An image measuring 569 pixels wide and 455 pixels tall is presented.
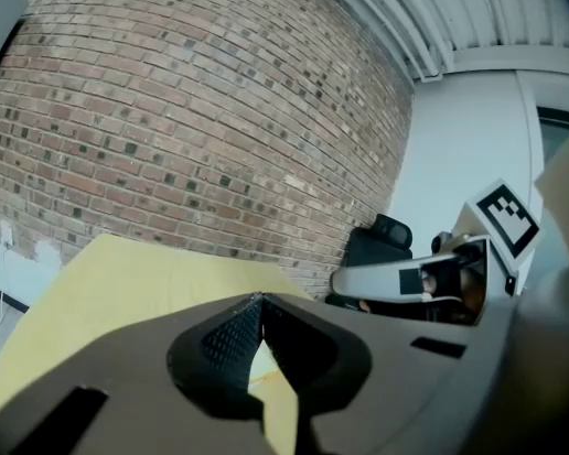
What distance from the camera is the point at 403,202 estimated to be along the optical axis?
4.313ft

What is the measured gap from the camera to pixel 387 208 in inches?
55.19

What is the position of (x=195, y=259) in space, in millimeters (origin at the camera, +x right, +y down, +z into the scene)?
(-266, 102, 460)

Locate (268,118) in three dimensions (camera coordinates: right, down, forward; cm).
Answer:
(-6.1, -48.2, 64.1)

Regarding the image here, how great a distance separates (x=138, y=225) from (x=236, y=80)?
2.379 feet

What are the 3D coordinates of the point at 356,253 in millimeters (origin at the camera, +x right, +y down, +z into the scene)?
(508, 190, 1147)

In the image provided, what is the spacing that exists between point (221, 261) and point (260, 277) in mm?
139

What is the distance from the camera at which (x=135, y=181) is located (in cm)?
46.0

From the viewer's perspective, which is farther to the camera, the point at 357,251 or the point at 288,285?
the point at 357,251

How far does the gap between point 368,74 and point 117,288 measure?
1.648 m

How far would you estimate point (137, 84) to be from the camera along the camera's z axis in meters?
0.333

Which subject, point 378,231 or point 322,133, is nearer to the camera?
point 322,133

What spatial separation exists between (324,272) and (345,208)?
475 millimetres

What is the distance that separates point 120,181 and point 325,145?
3.214 feet

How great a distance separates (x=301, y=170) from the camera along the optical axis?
2.676 feet

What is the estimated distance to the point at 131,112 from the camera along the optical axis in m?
0.367

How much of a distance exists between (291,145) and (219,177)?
0.376 meters

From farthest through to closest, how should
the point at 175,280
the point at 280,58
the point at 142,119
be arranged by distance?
the point at 280,58
the point at 142,119
the point at 175,280

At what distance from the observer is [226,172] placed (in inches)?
24.92

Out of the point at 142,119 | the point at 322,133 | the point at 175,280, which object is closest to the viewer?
the point at 175,280

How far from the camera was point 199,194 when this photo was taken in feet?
1.987

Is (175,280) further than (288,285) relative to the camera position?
No

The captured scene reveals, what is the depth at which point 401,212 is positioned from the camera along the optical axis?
4.309ft
